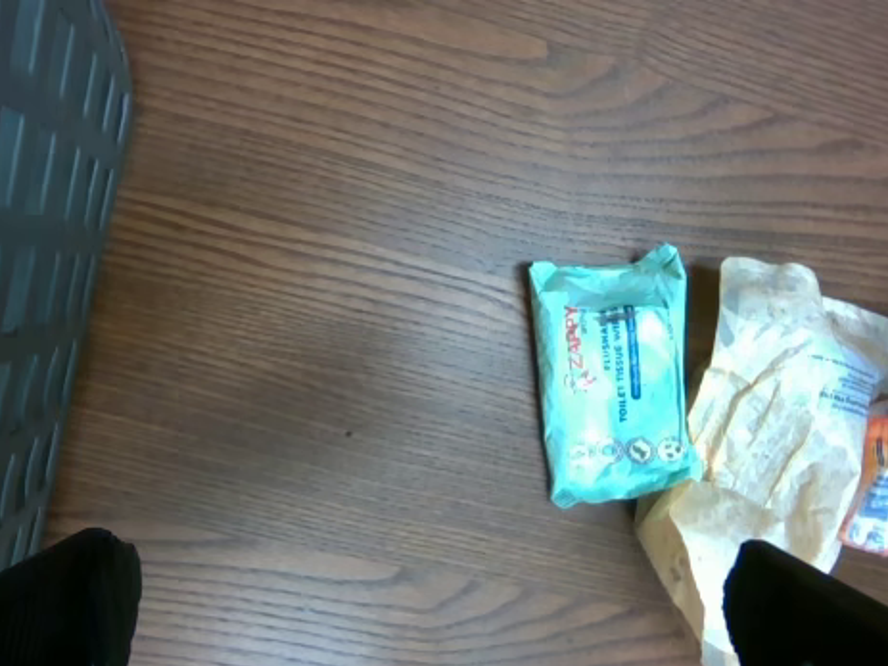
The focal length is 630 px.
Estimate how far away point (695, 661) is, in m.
0.358
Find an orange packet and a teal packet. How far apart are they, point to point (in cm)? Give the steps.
Orange packet: pixel (887, 517), depth ~ 30.9 cm
Teal packet: pixel (608, 308), depth ~ 30.6 cm
Offset in the image plane ~ 17.6 cm
Depth offset = 30.9 - 30.6 = 0.3 cm
Total distance = sqrt(offset in the image plane**2 + depth offset**2) = sqrt(17.6**2 + 0.3**2) = 17.6 cm
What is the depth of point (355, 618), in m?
0.332
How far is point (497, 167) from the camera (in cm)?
31.9
